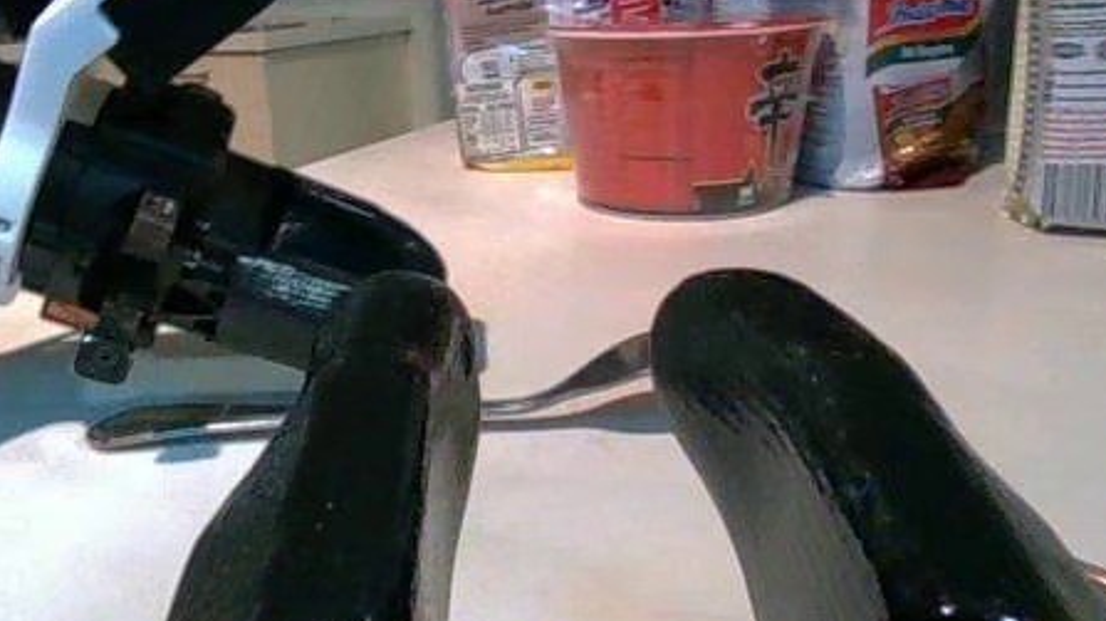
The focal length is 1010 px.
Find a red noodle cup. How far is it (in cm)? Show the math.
Location: (689, 112)
Edges: (569, 124), (804, 114)
Apparent span = sqrt((804 - 569)**2 + (124 - 114)**2) = 235 px
Physical span ~ 10.5 cm
Distance from the camera = focal length * physical span / apparent span = 1010 * 10.5 / 235 = 45.1 cm
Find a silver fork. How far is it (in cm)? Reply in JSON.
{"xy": [167, 424], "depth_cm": 25.4}
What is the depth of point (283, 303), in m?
0.237
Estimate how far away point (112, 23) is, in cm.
19.7
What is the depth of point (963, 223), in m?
0.422
